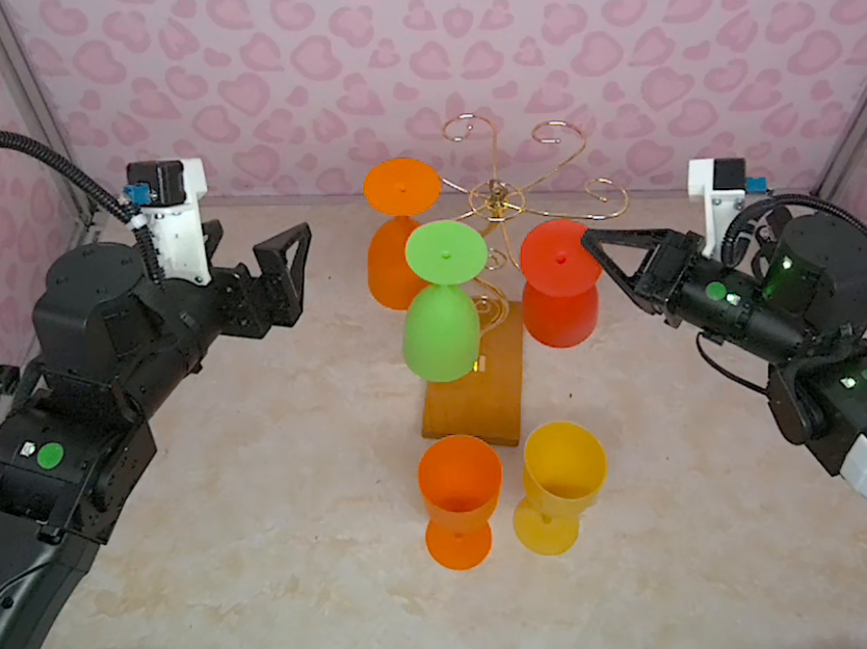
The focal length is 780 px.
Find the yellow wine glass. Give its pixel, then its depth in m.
(563, 469), 0.835 m
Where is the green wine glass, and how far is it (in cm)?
(444, 322), 76.2 cm
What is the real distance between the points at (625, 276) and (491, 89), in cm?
52.6
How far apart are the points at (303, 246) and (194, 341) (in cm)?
12.3
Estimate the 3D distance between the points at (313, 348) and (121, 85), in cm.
46.3
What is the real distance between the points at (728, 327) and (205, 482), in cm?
62.8
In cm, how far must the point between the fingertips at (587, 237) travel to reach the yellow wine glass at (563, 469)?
27.8
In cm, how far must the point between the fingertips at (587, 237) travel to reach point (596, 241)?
1.1
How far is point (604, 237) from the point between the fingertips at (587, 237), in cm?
1.7
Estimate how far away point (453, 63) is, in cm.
108.6
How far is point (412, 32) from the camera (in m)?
1.05
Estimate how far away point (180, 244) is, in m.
0.56
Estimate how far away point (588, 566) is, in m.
0.87
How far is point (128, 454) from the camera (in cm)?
47.1
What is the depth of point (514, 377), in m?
1.01
